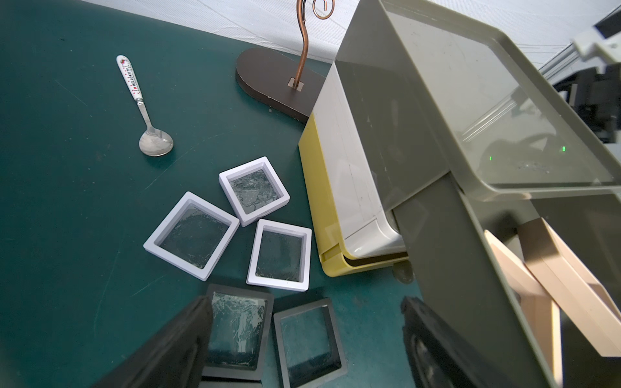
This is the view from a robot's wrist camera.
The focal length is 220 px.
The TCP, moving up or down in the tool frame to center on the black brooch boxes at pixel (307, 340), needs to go 158mm down.
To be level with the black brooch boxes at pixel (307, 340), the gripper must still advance 80mm.
